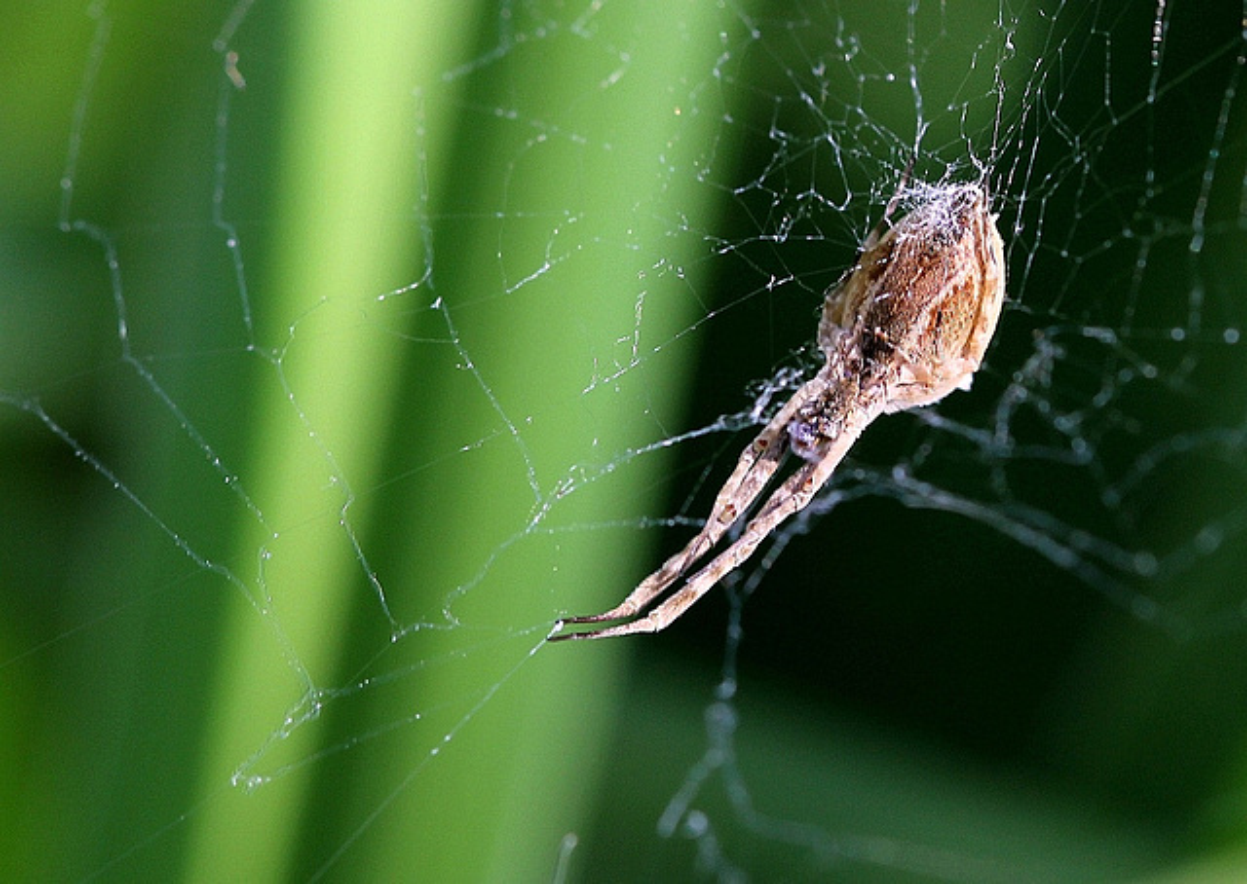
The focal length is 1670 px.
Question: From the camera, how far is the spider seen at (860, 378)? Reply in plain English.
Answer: The spider seen at (860, 378) appears at a camera distance of 34 millimeters.

